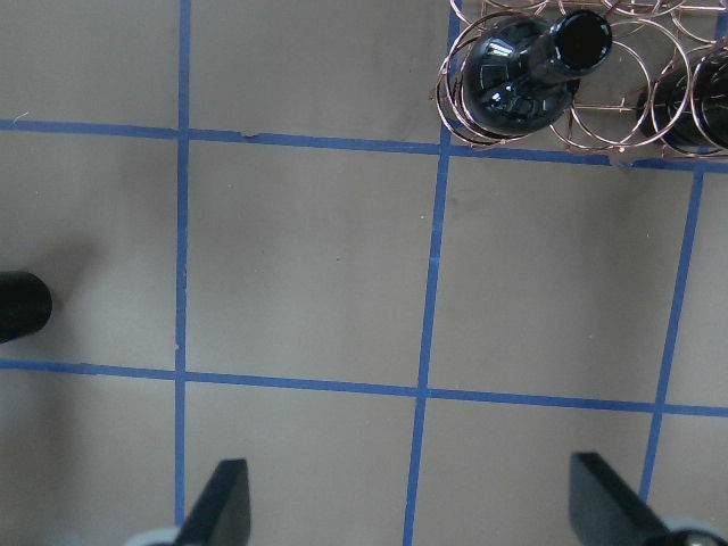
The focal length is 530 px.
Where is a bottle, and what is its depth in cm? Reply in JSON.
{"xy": [524, 67], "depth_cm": 28.3}
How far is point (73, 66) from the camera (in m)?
0.484
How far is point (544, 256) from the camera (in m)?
0.505
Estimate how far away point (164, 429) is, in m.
0.545
